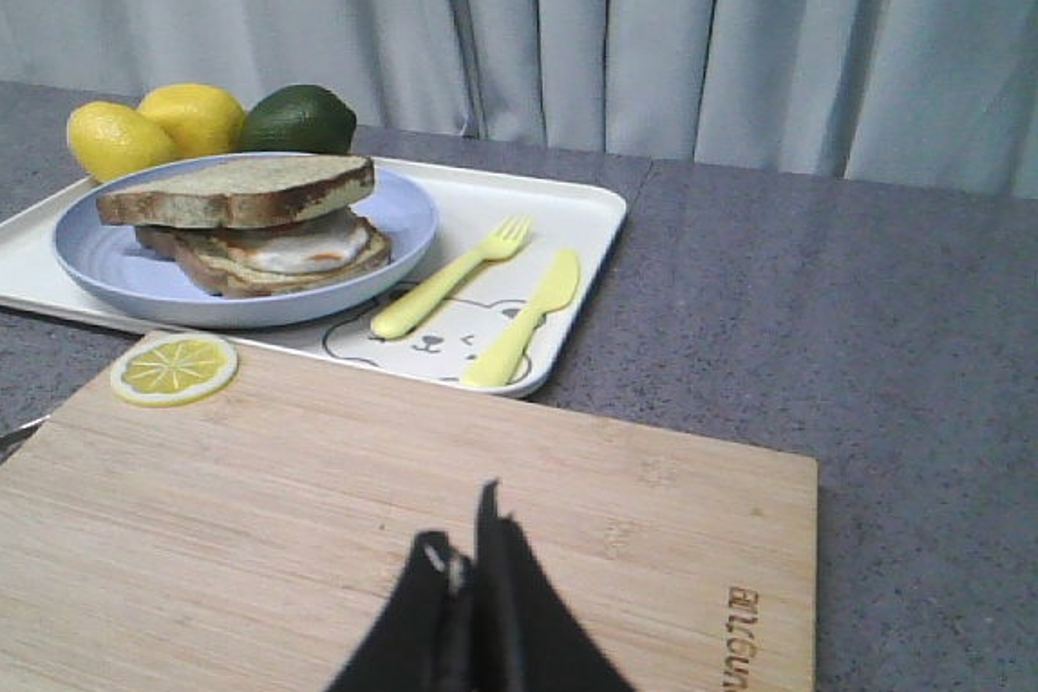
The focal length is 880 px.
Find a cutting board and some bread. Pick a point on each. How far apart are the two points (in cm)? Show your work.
Cutting board: pixel (123, 615), depth ≈ 31.0 cm
Bread: pixel (281, 190), depth ≈ 46.8 cm
Offset across the image ≈ 17.8 cm
Depth offset = 46.8 − 31.0 = 15.8 cm
Distance = √(offset across the image² + depth offset²) = √(17.8² + 15.8²) = 23.8 cm
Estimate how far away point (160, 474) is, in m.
0.371
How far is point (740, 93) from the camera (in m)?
0.653
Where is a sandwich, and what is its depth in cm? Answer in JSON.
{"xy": [252, 226], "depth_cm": 47.2}
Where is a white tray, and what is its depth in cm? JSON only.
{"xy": [8, 268], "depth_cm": 54.9}
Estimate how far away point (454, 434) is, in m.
0.390
